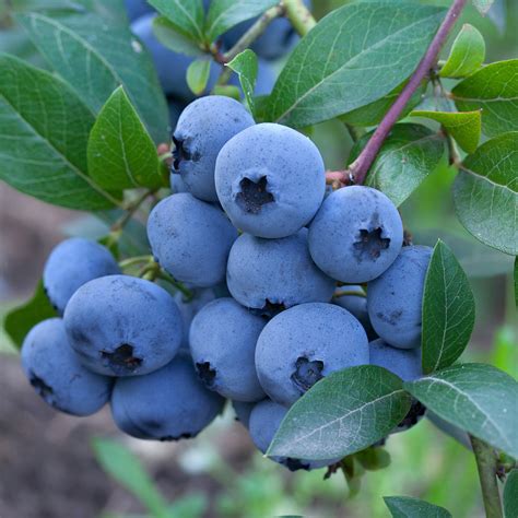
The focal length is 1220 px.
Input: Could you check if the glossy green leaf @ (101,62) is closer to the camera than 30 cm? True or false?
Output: True.
